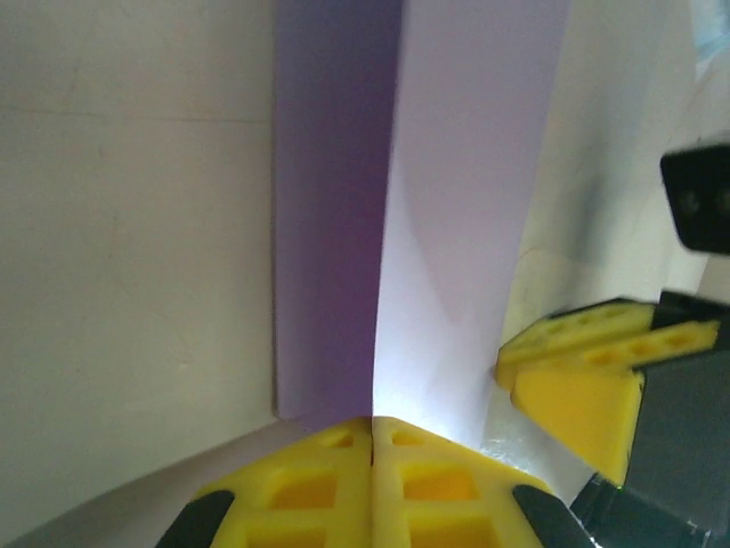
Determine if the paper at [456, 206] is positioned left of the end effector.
no
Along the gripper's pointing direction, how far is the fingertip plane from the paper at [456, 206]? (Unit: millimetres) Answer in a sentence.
The along-axis distance from the fingertips to the paper at [456, 206] works out to 33 mm.
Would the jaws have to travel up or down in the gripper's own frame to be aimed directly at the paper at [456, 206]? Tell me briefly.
Move the gripper up.
